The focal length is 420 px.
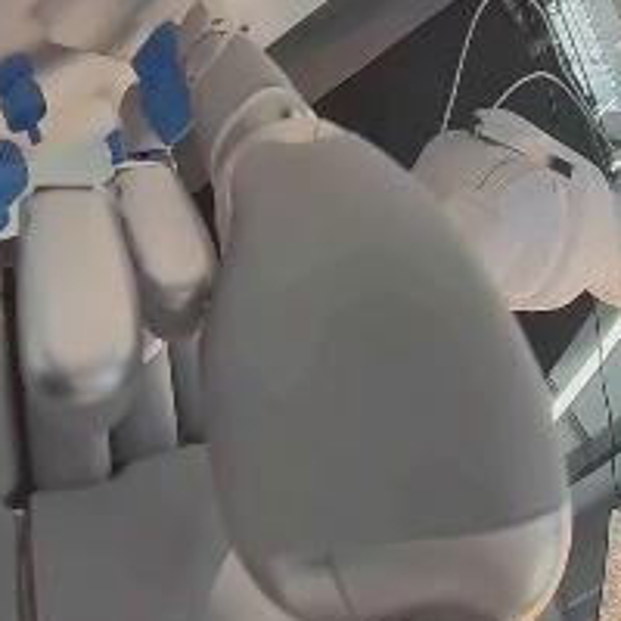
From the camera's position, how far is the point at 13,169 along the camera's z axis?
131 mm

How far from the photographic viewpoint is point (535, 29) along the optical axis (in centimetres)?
56.9

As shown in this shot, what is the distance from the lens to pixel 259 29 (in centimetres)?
18.5

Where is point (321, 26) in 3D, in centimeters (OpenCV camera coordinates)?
(1.2, -16.2, 27.1)

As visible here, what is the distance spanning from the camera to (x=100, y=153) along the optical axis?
21.5 centimetres

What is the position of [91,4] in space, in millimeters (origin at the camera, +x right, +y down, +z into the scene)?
(-58, -63, 87)

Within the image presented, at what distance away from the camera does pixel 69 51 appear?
0.111 meters

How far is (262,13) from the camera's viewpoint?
0.563 ft

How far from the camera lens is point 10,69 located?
94 millimetres

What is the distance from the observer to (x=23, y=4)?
78 mm

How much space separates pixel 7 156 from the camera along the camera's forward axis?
0.127 metres

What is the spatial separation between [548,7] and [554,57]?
0.240ft

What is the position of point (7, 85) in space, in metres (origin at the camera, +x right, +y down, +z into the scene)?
(-0.091, -0.051, 0.095)
